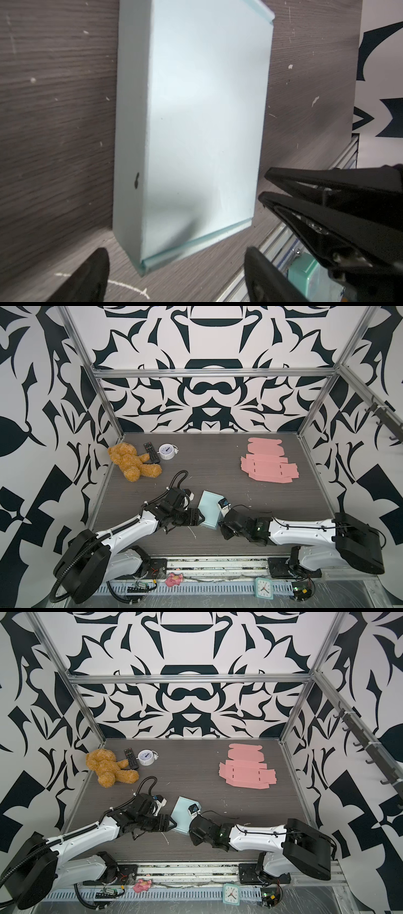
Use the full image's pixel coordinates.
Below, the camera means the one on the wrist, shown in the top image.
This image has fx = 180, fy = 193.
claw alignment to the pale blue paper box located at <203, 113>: 18 millimetres to the right and 61 millimetres up
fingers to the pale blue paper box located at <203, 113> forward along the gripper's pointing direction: 40 millimetres
